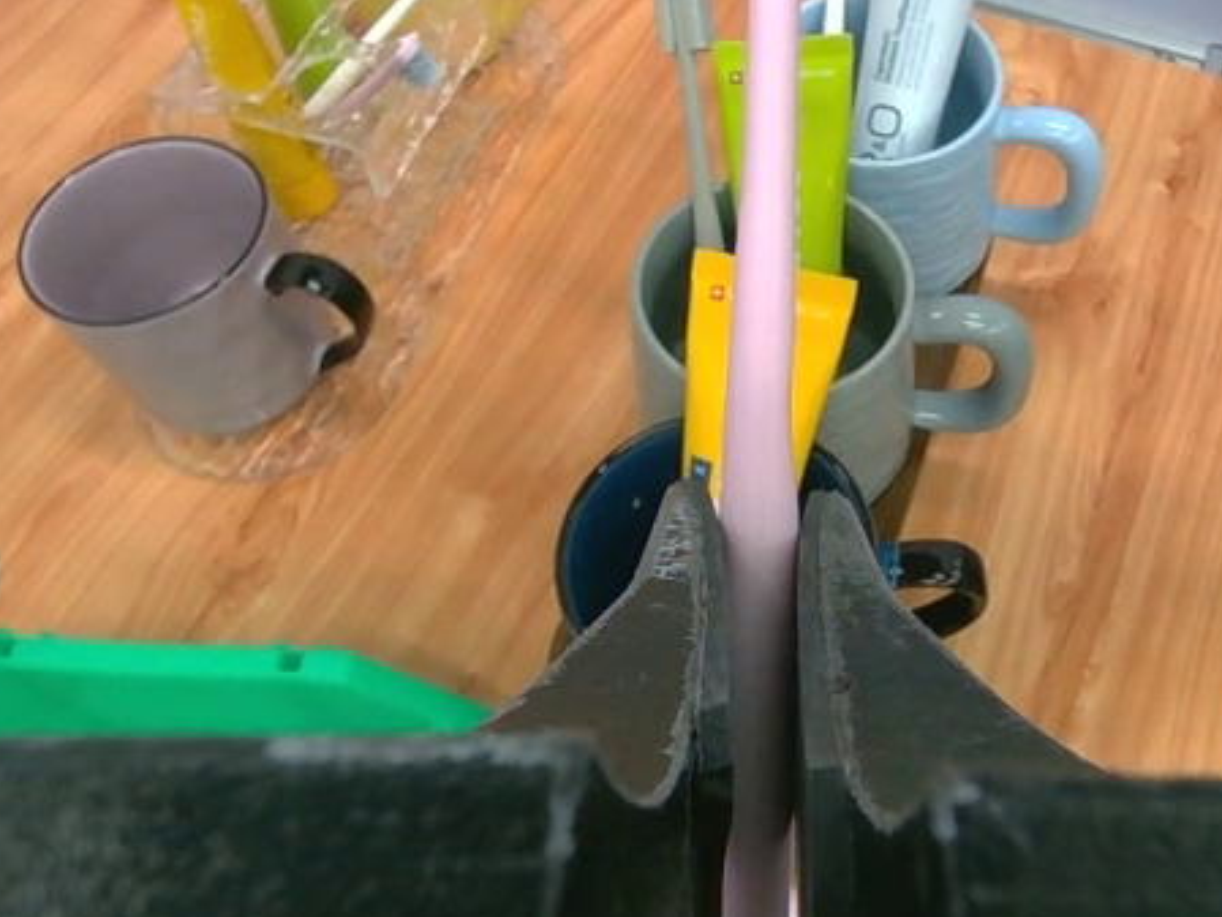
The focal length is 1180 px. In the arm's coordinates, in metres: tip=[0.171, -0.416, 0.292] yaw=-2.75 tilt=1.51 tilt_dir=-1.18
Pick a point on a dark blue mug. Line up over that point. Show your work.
Dark blue mug: at (613, 504)
Going straight down, the gripper lands at: (772, 516)
Error right in the picture ~ -0.055 m
Error up in the picture ~ 0.096 m
Picture right, in the arm's axes = (cos(yaw), sin(yaw)) = (cos(-2.75), sin(-2.75)) = (-0.924, -0.382)
Picture up, in the arm's axes = (-sin(yaw), cos(yaw)) = (0.382, -0.924)
Move = error right * picture right + error up * picture up = -0.055 * (-0.924, -0.382) + 0.096 * (0.382, -0.924) = (0.087, -0.068) m
Goal = tip + move = (0.171, -0.416) + (0.087, -0.068) = (0.258, -0.484) m
Distance to move = sqrt(0.087**2 + (-0.068)**2) = 0.110 m
Lined up before the move (within 0.02 m)? 0.110 >= 0.02, so no
